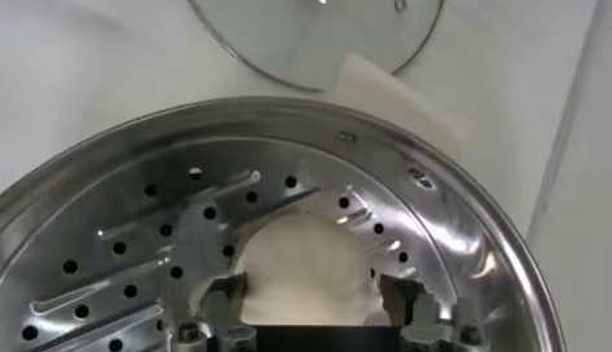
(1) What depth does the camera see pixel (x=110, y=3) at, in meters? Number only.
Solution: 0.355
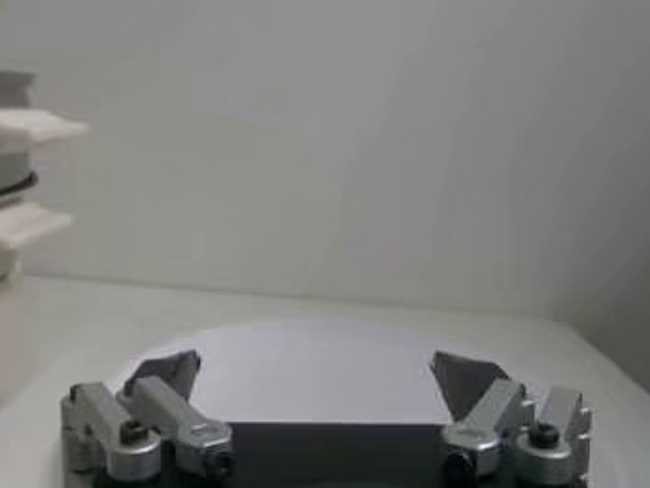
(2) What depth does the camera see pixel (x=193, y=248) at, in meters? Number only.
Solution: 0.677
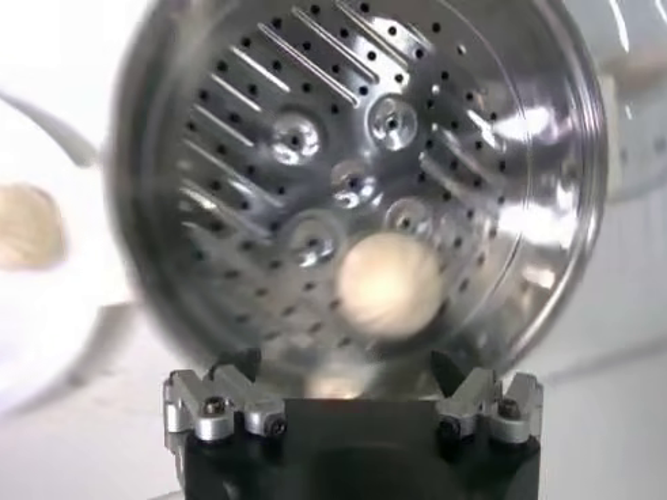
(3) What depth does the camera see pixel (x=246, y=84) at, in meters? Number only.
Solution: 0.320
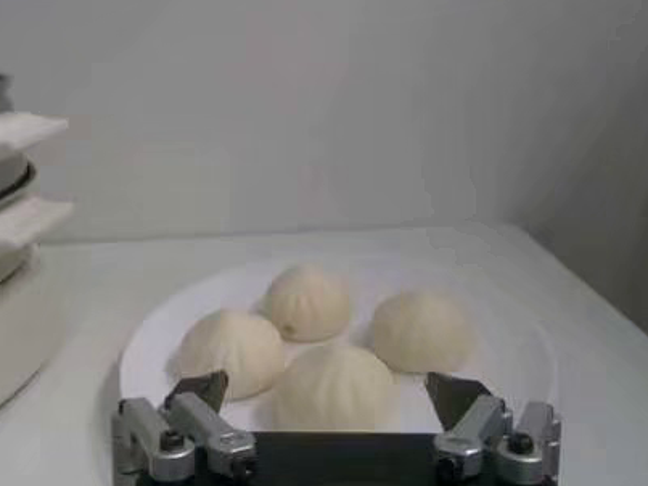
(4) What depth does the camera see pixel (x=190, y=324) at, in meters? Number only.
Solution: 0.435
